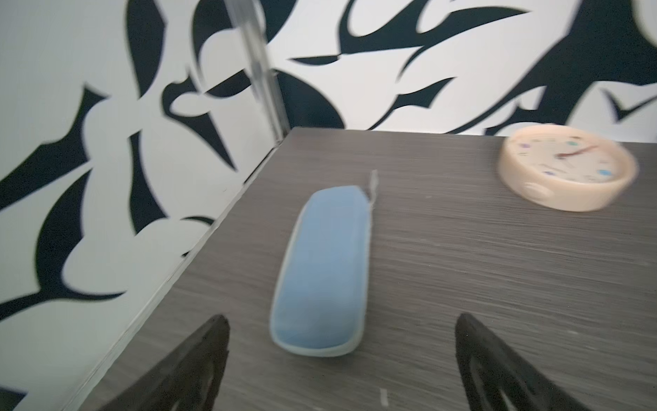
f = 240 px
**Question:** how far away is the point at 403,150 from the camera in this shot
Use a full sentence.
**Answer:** In this image, the depth of the point at 403,150 is roughly 15.8 inches.

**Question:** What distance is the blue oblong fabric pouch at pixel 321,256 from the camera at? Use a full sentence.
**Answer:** Along the camera's viewing axis, the blue oblong fabric pouch at pixel 321,256 is 8.9 inches out.

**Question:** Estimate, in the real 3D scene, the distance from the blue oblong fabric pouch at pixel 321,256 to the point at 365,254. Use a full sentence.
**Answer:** The point at 365,254 lies at a distance from the blue oblong fabric pouch at pixel 321,256 of about 1.7 inches.

